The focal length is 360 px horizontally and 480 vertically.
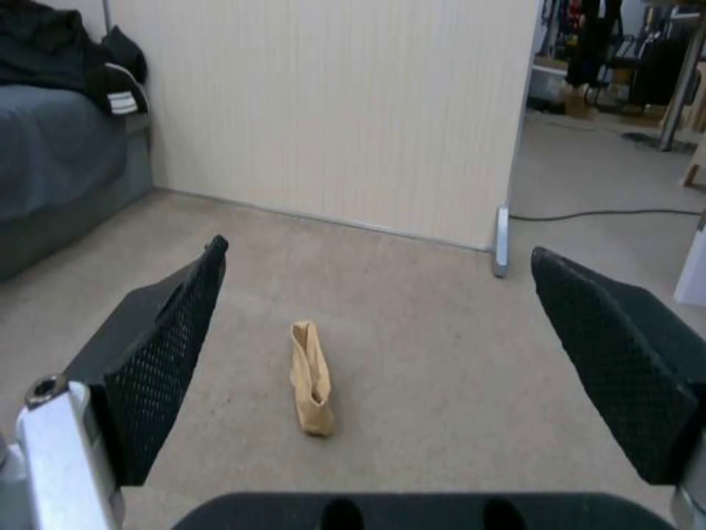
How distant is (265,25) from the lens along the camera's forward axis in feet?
3.506

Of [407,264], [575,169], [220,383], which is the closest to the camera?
[220,383]

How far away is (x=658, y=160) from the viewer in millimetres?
2253

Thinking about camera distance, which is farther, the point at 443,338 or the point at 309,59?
the point at 309,59

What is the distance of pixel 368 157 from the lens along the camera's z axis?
1.117 meters

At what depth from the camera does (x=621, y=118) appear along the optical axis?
11.621ft

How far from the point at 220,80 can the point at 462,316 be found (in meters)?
0.917

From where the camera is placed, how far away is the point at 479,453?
1.849 feet

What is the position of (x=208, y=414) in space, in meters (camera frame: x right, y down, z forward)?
(-0.239, 0.181, 0.589)

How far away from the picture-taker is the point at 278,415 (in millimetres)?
598

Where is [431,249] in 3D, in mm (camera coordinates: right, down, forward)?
(234, -40, 1101)

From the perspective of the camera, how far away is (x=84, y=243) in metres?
0.995

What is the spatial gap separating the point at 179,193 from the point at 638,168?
239.2cm

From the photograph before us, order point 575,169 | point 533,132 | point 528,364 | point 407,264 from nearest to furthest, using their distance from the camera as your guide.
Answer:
point 528,364
point 407,264
point 575,169
point 533,132

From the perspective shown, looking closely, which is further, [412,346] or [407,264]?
[407,264]

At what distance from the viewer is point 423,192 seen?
1110 millimetres

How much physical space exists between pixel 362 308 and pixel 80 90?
0.889 meters

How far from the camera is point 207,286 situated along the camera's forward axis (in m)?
0.105

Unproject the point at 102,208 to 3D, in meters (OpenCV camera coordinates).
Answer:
(-0.767, -0.132, 1.090)

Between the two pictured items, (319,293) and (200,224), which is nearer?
(319,293)

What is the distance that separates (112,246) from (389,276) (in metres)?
0.764

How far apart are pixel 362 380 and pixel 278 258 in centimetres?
43.3

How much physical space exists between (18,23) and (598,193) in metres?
2.195
